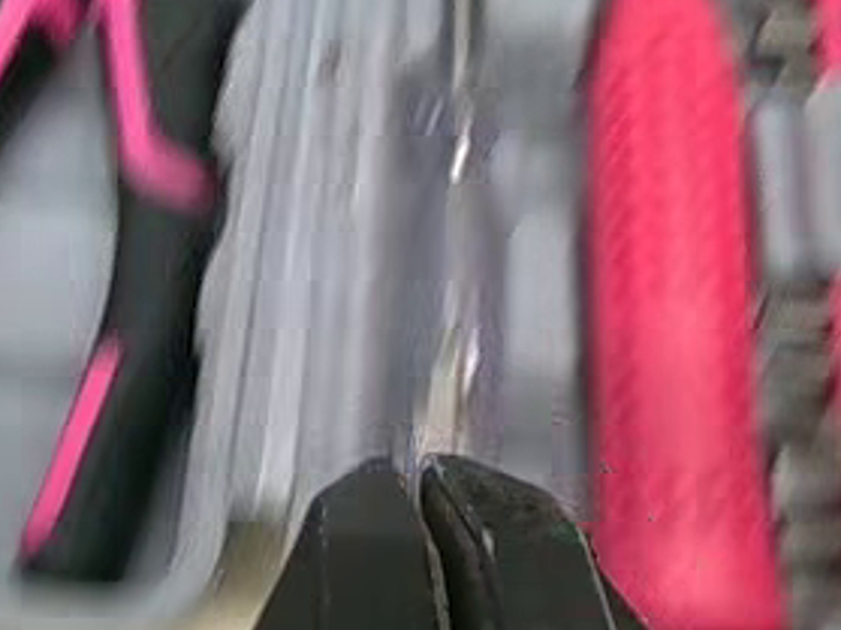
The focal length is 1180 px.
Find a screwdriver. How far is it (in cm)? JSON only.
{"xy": [682, 513], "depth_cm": 14.2}
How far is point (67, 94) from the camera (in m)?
0.180
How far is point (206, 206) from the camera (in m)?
0.163
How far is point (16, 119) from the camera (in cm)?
17.9
